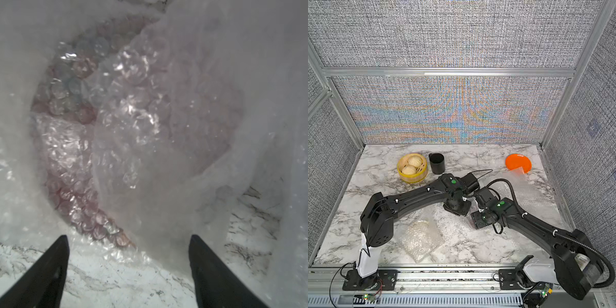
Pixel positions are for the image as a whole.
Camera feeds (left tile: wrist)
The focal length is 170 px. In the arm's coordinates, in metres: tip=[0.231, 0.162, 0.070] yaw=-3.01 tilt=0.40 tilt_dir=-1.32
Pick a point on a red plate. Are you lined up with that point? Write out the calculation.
Red plate: at (73, 197)
Spot straight below the gripper: (134, 204)
Error right in the image ≈ -0.056 m
Error up in the image ≈ 0.004 m
Image right, in the arm's axes = (cos(yaw), sin(yaw)) = (cos(-3.01), sin(-3.01)) = (-0.991, -0.131)
Image up, in the arm's axes = (-sin(yaw), cos(yaw)) = (0.131, -0.991)
Move = error right * image right + error up * image up = -0.056 * (-0.991, -0.131) + 0.004 * (0.131, -0.991) = (0.056, 0.003) m
Target = tip + move = (0.231, 0.162) + (0.056, 0.003) = (0.287, 0.165) m
Length of the move = sqrt(0.056^2 + 0.003^2) = 0.056 m
Lined up (within 0.02 m)? 0.056 >= 0.02, so no
